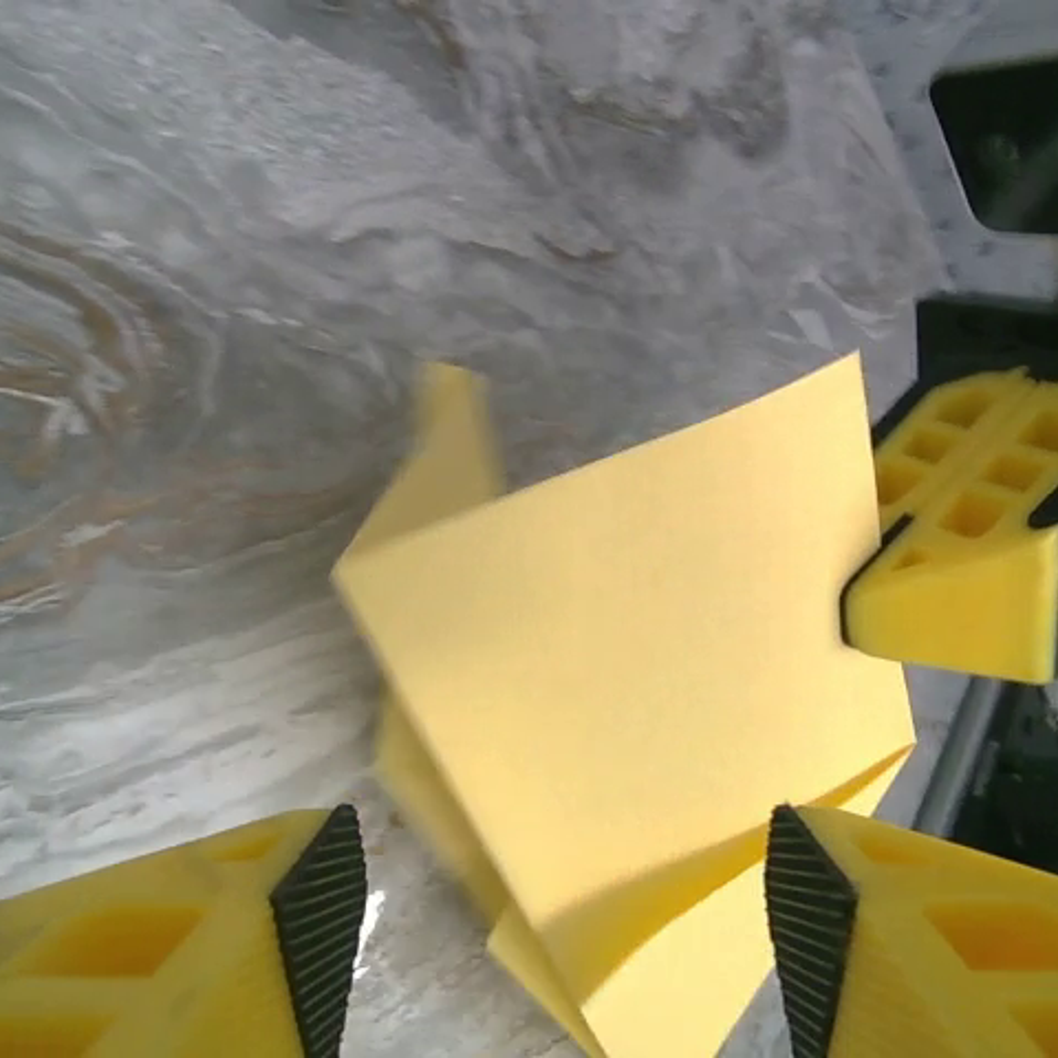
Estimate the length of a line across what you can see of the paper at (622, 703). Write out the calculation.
Physical span ≈ 11.5 cm
Edges: (379, 739), (896, 663)
Apparent span = √((896 − 379)² + (739 − 663)²) = 523 px
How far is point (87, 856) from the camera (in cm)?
15.4
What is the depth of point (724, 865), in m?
0.178
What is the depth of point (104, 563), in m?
0.167
